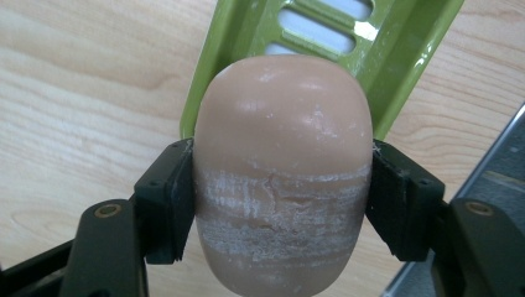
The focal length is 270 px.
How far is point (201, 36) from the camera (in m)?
0.143
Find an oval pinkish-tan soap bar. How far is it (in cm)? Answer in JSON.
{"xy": [282, 145], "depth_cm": 6.8}
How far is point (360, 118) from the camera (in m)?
0.074
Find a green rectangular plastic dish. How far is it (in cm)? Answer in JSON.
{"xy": [398, 36], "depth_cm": 12.8}
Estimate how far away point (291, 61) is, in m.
0.071
